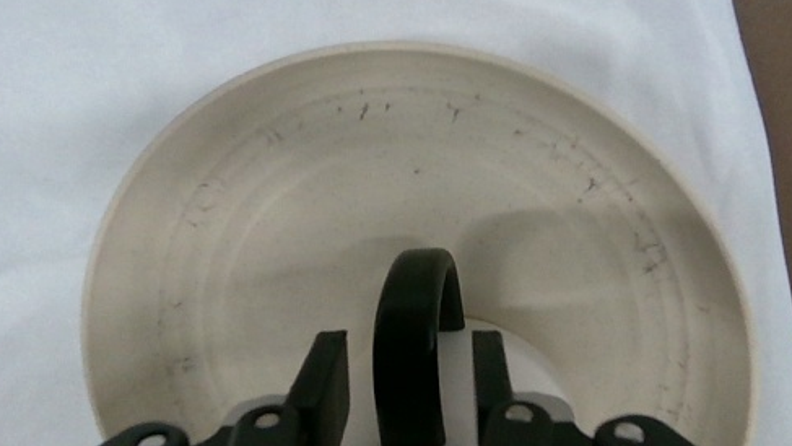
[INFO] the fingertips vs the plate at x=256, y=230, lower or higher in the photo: lower
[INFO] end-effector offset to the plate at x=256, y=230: left 2.3 inches, up 0.7 inches, forward 2.7 inches
